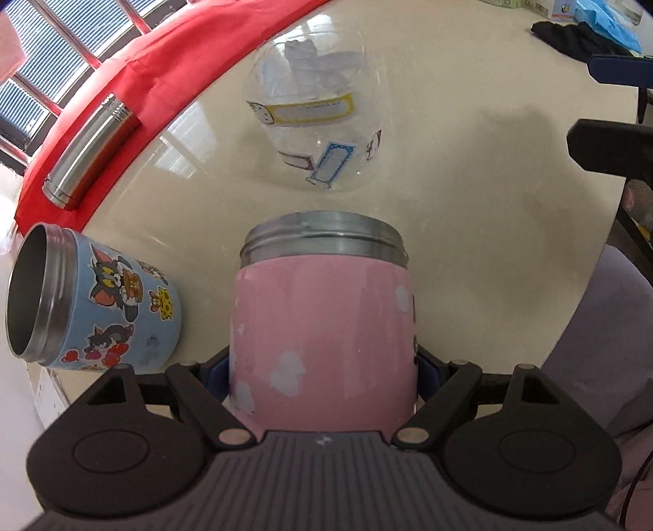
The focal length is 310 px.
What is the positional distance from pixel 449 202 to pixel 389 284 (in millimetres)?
101

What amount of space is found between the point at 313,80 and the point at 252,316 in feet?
0.338

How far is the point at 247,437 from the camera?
0.060 meters

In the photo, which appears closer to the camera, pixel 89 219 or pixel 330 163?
pixel 330 163

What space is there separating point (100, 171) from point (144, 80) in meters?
0.149

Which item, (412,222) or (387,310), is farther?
(412,222)

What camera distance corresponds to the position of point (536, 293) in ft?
0.482

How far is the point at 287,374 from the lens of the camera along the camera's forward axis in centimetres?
9.1

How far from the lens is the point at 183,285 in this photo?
0.203 m

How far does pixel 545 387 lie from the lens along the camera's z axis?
0.232 ft

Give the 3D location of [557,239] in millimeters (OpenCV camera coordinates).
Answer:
(145, -22, 151)

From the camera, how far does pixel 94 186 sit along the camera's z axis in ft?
0.908

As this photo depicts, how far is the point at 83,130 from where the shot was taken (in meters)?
0.241

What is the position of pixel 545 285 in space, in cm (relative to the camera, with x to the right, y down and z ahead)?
(12.9, 0.6, 14.6)

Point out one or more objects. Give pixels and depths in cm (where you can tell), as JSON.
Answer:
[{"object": "clear plastic cup", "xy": [314, 119]}, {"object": "pink cup", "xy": [323, 323], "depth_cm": 9.3}]

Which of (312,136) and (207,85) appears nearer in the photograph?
(312,136)

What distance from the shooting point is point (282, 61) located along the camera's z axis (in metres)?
0.125

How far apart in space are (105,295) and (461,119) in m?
0.251
